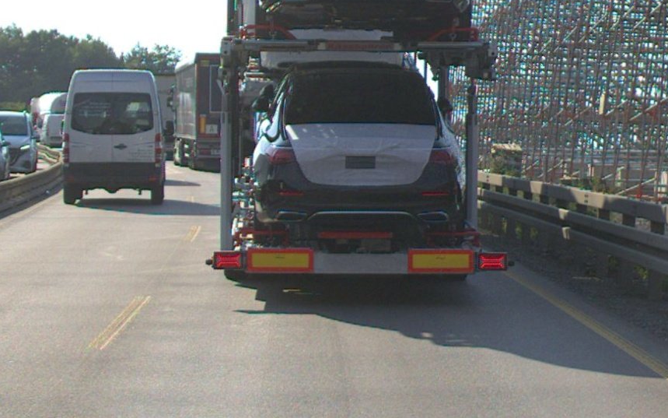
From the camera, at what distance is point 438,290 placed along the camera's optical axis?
25.2 metres

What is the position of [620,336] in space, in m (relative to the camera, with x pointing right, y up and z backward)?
(2.11, -0.94, -19.65)

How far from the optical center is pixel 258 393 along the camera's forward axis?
50.7 feet

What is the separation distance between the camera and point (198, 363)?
17162 millimetres

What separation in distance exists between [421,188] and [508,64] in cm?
243

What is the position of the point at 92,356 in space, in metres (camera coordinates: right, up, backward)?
(-1.59, -0.97, -17.70)

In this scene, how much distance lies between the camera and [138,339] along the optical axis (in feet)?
62.7

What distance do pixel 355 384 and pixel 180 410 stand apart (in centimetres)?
187

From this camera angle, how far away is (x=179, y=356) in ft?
58.3

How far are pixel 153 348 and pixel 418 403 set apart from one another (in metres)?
3.83

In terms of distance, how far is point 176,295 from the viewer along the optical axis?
23.9 metres

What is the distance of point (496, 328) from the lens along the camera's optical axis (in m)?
20.5

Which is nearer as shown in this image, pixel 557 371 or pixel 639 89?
pixel 557 371

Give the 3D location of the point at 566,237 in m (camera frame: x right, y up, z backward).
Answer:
(2.98, -0.36, -34.09)

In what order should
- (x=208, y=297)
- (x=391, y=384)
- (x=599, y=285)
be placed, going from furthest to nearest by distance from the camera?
(x=599, y=285) → (x=208, y=297) → (x=391, y=384)

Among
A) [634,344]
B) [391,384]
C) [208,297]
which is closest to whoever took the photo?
[391,384]

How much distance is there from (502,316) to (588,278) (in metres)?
5.77

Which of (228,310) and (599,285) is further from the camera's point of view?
(599,285)

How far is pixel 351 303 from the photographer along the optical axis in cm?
2354

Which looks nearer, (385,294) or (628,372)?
(628,372)

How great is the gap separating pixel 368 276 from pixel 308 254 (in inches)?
22.1

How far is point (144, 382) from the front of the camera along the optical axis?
629 inches

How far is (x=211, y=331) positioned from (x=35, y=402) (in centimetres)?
533
